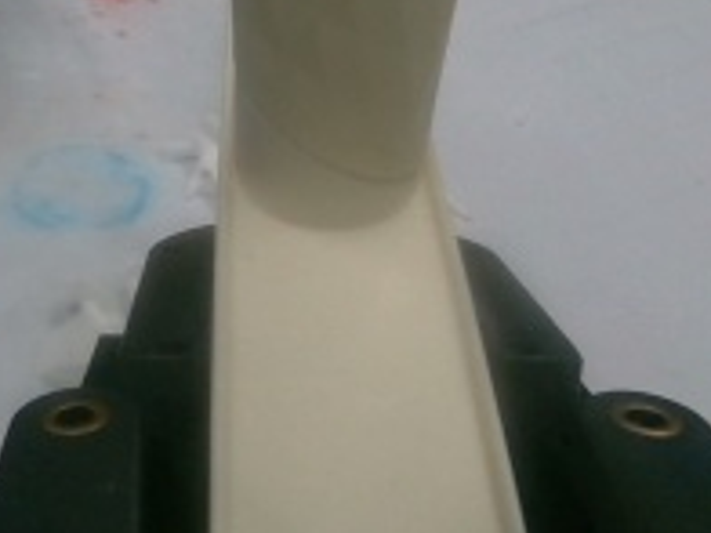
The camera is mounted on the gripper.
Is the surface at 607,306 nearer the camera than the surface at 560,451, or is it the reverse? surface at 560,451
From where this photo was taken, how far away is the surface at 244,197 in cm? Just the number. 9.7
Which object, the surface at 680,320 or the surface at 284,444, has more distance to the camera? surface at 680,320
